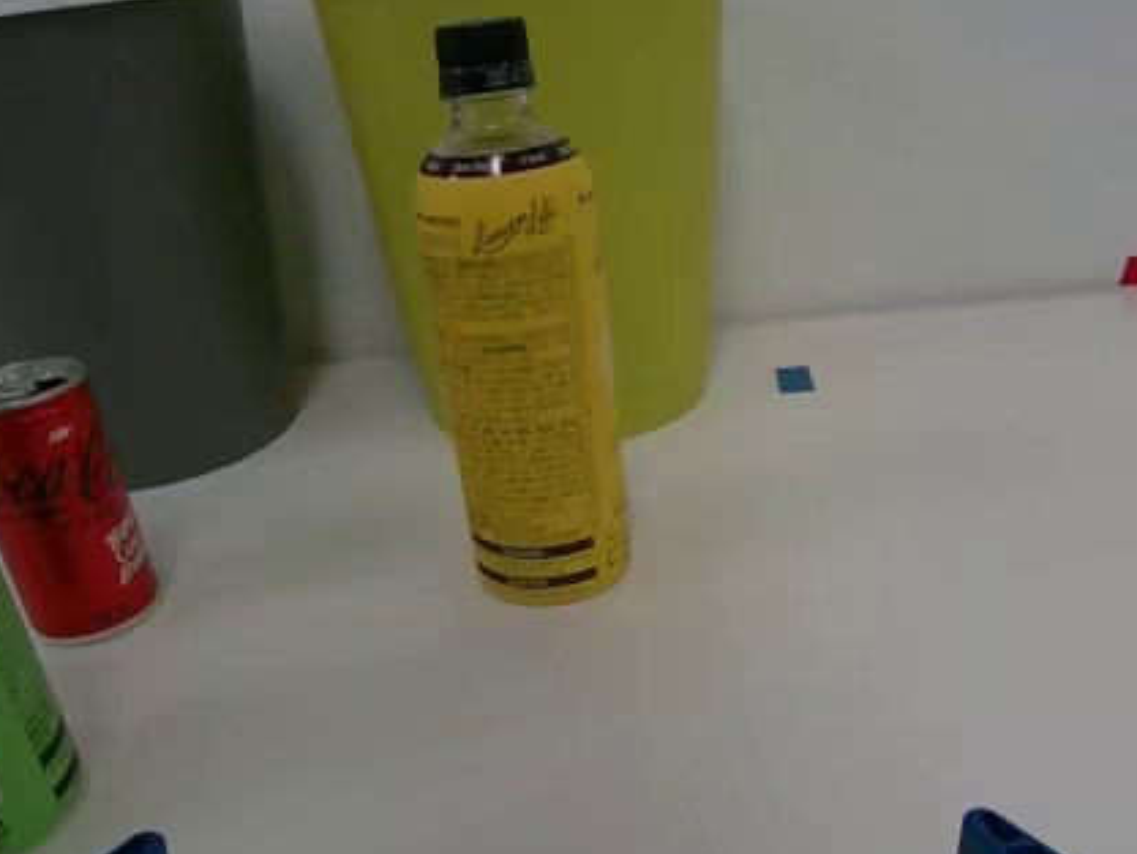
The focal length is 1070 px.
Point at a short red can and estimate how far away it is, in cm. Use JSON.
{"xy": [50, 500], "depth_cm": 39.9}
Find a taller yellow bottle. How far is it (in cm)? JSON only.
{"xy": [516, 334], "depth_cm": 36.0}
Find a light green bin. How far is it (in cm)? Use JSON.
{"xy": [612, 129], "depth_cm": 46.4}
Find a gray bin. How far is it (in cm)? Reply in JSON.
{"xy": [96, 230], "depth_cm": 48.7}
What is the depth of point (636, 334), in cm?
52.3
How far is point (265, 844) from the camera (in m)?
0.320
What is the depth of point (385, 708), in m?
0.372
